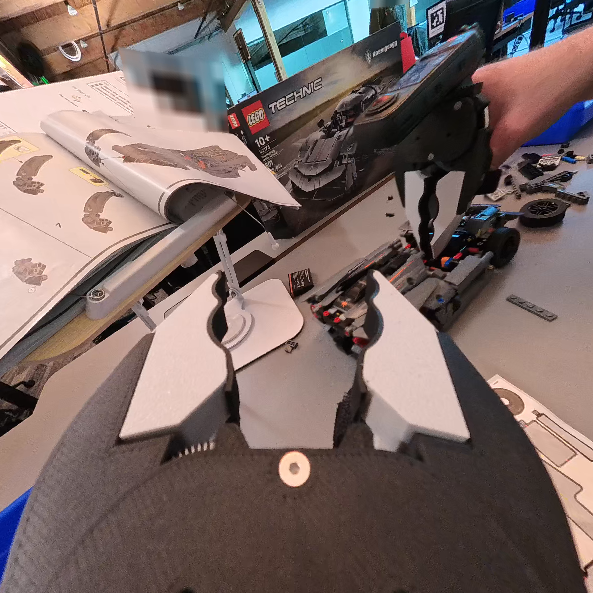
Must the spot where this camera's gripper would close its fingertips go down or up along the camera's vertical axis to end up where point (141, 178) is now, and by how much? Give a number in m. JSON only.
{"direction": "up", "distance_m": 0.099}

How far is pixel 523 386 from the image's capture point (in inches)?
7.89

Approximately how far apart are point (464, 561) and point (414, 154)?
0.302 meters

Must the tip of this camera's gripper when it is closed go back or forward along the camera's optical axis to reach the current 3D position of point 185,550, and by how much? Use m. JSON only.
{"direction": "back", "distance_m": 0.112}

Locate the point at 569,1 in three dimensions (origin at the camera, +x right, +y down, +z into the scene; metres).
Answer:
(3.722, -4.017, 3.390)

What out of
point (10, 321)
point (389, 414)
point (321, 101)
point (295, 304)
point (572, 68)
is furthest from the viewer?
point (321, 101)

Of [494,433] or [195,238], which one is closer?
[494,433]

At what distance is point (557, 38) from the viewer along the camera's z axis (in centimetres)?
344.2

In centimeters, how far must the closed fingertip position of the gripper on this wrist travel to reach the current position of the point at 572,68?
28.7

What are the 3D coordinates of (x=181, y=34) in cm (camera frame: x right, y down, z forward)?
(-227.6, -519.8, 493.5)

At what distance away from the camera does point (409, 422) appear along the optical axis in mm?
61

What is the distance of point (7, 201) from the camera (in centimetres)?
22.0

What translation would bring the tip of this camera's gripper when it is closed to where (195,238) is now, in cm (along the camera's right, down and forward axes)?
(-11.8, -5.3, 14.0)

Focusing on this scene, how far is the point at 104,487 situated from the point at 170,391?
0.022 m

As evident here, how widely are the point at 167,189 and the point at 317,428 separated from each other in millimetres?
268

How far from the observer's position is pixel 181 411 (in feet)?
0.208

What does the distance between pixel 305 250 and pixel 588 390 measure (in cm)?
41.3

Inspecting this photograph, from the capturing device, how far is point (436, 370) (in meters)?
0.074

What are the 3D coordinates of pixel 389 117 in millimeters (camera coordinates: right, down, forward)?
(67, -128, 178)

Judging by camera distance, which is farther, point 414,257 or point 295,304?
point 295,304

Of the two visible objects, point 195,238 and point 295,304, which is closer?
point 195,238

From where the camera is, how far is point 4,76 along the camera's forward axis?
3.373 m

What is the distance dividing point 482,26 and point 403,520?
276.6 cm

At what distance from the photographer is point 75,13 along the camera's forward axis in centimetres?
389.5

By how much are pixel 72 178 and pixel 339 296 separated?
296 mm

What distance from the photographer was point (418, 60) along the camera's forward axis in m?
0.213

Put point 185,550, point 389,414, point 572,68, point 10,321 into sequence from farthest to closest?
point 572,68 > point 10,321 > point 389,414 > point 185,550
